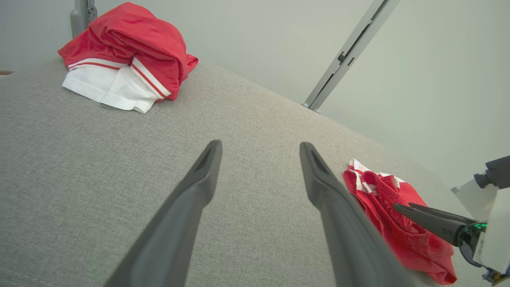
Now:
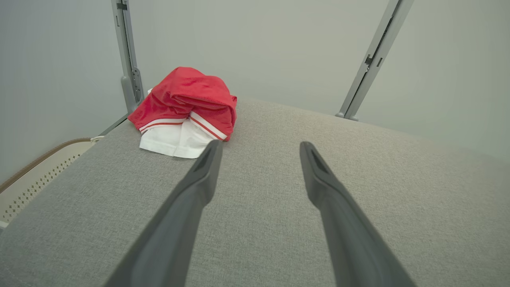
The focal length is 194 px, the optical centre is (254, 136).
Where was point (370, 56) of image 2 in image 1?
[344, 53]
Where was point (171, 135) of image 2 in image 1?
[103, 78]
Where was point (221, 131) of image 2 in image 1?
[164, 86]
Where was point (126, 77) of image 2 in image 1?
[77, 12]
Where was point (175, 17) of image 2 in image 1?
out of view
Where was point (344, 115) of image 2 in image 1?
[308, 106]
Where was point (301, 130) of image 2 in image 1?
[258, 108]
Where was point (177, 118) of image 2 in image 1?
[115, 61]
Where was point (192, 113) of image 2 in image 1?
[134, 59]
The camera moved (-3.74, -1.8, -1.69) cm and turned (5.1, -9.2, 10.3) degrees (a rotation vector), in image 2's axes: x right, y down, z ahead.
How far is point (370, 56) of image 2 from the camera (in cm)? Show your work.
Match in image 1: (344, 53)
Lens distortion: small
Corrected for the turn = (344, 53) rotated by (-5.1, 9.2, -10.3) degrees = (364, 49)
Parallax in y = 49 - 56 = -7 px, too small to triangulate
Estimated depth ~ 74.7 cm
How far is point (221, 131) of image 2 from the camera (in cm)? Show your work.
Match in image 1: (164, 86)
Lens distortion: small
Corrected for the turn = (164, 86) rotated by (-5.1, 9.2, -10.3) degrees = (195, 119)
Parallax in x = 195 - 221 = -26 px
Pixels from centre = 195 - 254 = -59 px
Depth = (focal length * move right - pixels from centre * move ahead) / parallax = (194 * (-3.74) - (-59) * (-1.69)) / (-26) = (-725.56 - 99.71) / (-26) = -825.27 / (-26) = 31.7 cm
